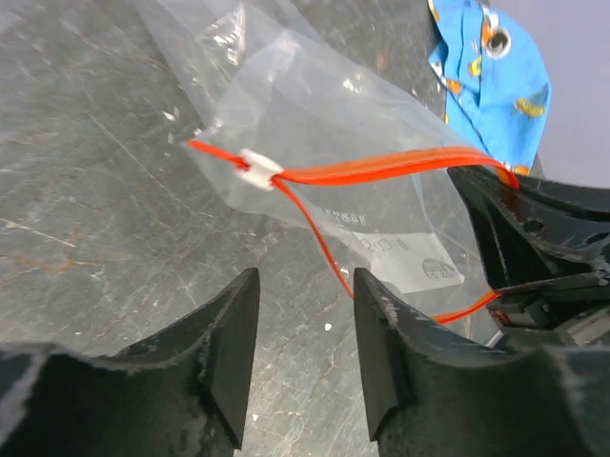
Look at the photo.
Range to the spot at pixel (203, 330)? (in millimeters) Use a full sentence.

The camera sees the spot at pixel (203, 330) at a depth of 86 millimeters.

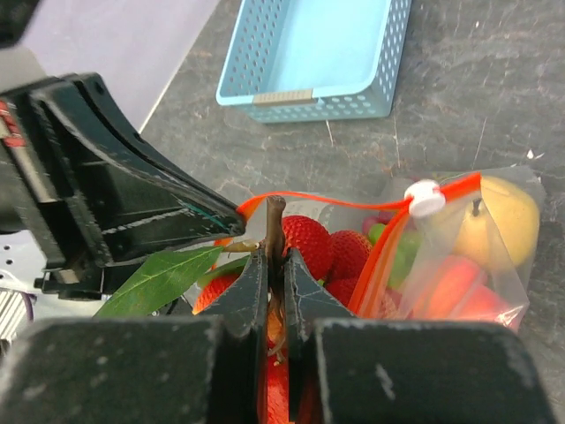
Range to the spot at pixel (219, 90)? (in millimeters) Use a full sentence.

The camera sees the spot at pixel (219, 90) at a depth of 431 millimeters.

